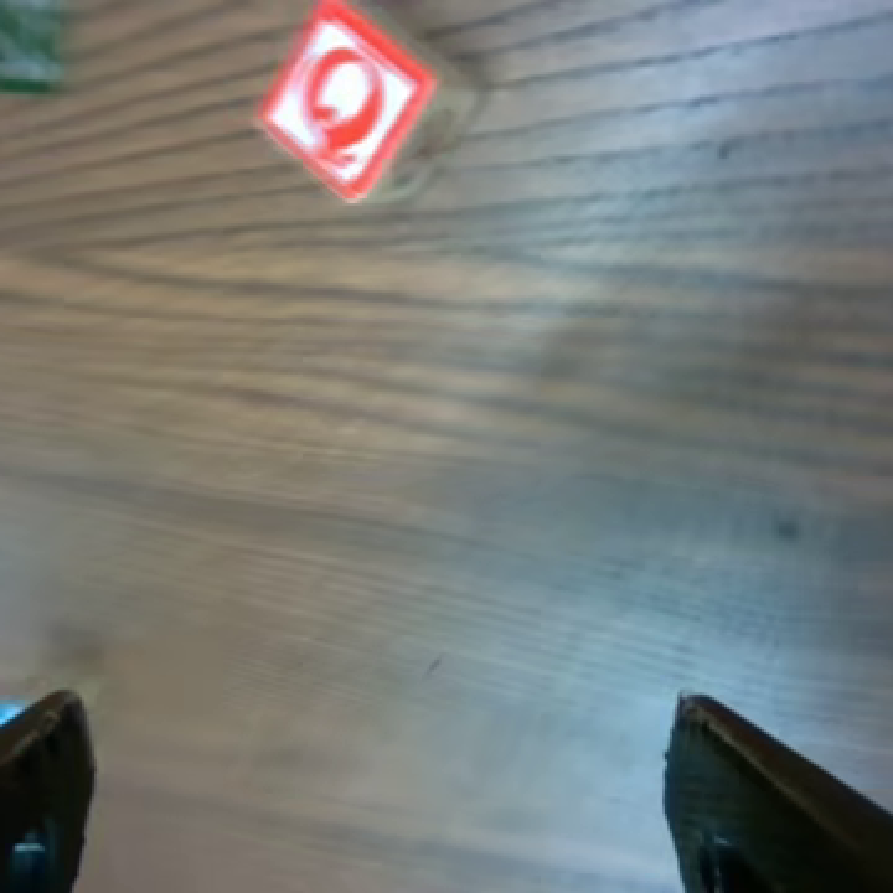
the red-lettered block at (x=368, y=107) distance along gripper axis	9.9 centimeters
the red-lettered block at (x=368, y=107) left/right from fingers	0.2 centimeters to the left
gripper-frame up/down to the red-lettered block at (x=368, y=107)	6.5 centimeters up
